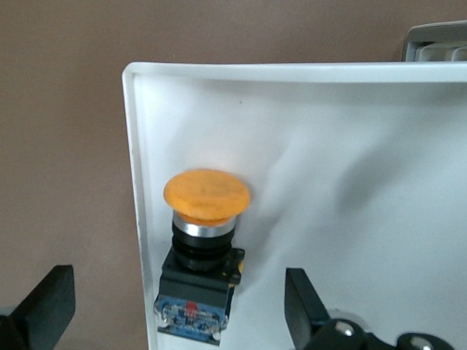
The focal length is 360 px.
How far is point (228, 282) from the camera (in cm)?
17.3
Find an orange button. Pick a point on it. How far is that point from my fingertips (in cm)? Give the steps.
Where the fingertips would meet: at (182, 277), depth ≈ 16.4 cm
Orange button: at (207, 196), depth ≈ 16.7 cm
Ahead = object depth - fingertip depth = 16.7 - 16.4 = 0.3 cm
Right of the fingertips ≈ 1.1 cm
Down from the fingertips ≈ -3.7 cm
Straight-line distance = √(ahead² + right² + down²) = √(0.3² + 1.1² + (-3.7)²) = 3.9 cm
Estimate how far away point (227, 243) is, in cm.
17.8
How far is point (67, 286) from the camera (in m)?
0.144
